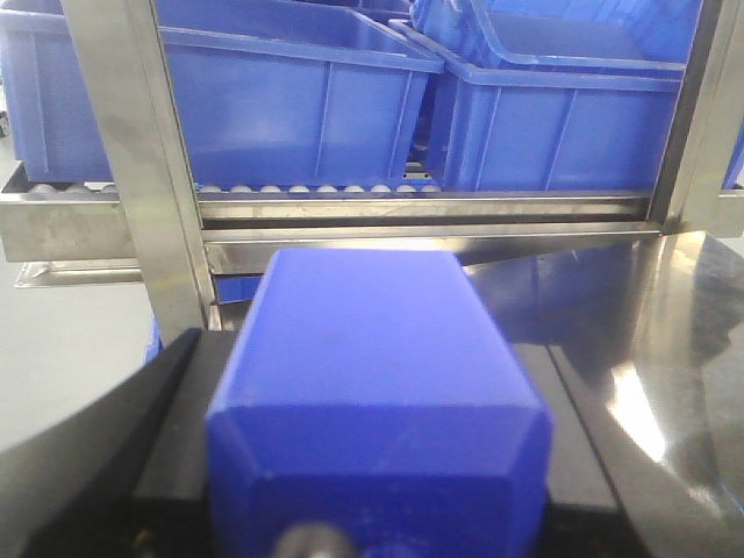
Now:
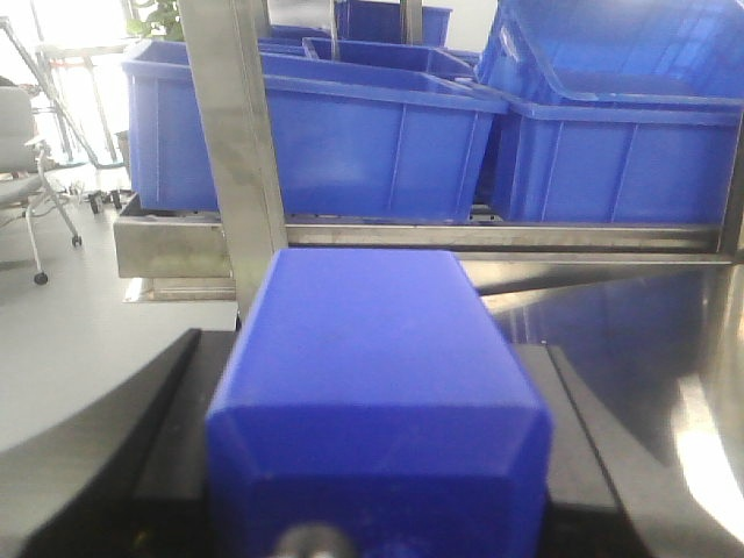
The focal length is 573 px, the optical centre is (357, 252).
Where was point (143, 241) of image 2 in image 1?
[32, 222]
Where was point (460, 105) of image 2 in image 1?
[393, 63]
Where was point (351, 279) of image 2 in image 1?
moved
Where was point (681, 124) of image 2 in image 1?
[621, 89]
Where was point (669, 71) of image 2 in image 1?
[610, 17]
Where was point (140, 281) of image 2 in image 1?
[31, 265]
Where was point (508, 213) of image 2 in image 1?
[443, 177]
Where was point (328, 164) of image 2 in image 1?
[246, 128]
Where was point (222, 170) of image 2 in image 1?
[117, 146]
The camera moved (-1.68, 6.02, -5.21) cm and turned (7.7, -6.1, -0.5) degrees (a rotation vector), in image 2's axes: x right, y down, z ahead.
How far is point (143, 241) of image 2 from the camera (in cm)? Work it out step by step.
Match in image 1: (32, 222)
Lens distortion: small
With the camera's turn undone = (32, 222) rotated by (-7.7, 6.1, 0.5) degrees = (108, 296)
Shift in y = 296 − 241 = 55 px
Pixels from centre = 296 − 252 = 44 px
Depth = (focal length × move down − pixels from centre × move ahead) ÷ shift = (573 × 6.02 − 44 × (-5.21)) ÷ 55 = (3449.46 − (-229.24)) ÷ 55 = 3678.7 ÷ 55 = 66.9 cm
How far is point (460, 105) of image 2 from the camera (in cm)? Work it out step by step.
Match in image 1: (393, 63)
Lens distortion: small
With the camera's turn undone = (393, 63) rotated by (-7.7, 6.1, 0.5) degrees = (454, 144)
Shift in y = 144 − 105 = 39 px
Pixels from centre = 144 − 252 = -108 px
Depth = (focal length × move down − pixels from centre × move ahead) ÷ shift = (573 × 6.02 − (-108) × (-5.21)) ÷ 39 = (3449.46 − 562.68) ÷ 39 = 2886.78 ÷ 39 = 74.0 cm
